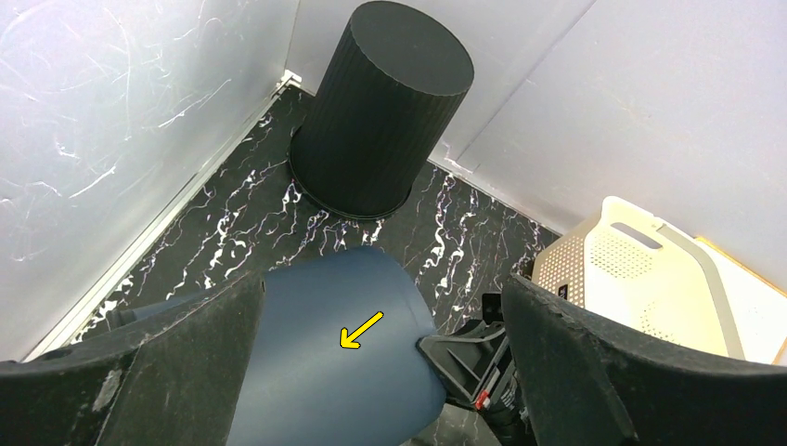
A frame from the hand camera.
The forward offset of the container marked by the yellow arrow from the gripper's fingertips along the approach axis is 66 millimetres.
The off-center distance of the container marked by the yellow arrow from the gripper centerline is 36 millimetres left.
